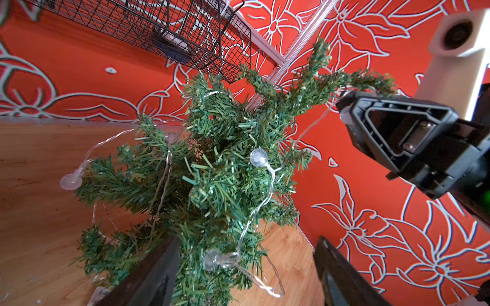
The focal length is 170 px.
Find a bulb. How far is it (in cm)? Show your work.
Pixel: (259, 160)
Endpoints: (257, 148), (260, 167)
Span in the image = sqrt((260 - 257)**2 + (167 - 148)**2) = 19 px
Actual span ~ 1.7 cm
Depth = focal length * actual span / span in the image = 170 * 1.7 / 19 = 15.2 cm
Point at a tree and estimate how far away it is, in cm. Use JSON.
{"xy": [215, 188], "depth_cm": 13.6}
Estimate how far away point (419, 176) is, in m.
0.160
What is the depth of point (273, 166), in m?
0.178
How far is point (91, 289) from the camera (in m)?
0.257
